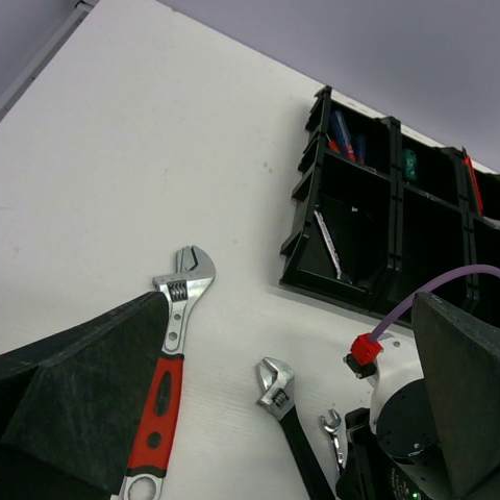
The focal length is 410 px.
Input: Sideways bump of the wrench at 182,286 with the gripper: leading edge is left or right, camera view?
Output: Left.
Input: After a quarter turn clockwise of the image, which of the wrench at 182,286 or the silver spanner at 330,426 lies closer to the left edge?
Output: The silver spanner.
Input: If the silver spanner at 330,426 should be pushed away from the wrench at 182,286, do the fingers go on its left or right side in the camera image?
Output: Left.
